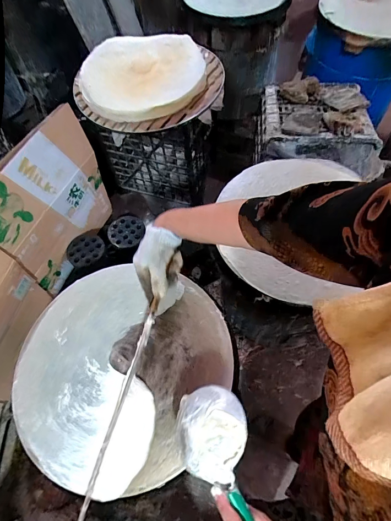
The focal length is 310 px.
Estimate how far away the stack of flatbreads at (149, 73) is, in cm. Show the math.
Edge pixels: (77, 78), (205, 78)
Actual size ≈ 37.5 cm
Size in the image = 205 − 77 = 128 px
Distance = focal length × actual size / size in the image = 310 × 37.5 / 128 = 90.8 cm
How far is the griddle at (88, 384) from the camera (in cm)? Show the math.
Edge pixels: (122, 265), (122, 497)
Actual size ≈ 40.6 cm
Size in the image = 497 − 265 = 232 px
Distance = focal length × actual size / size in the image = 310 × 40.6 / 232 = 54.2 cm
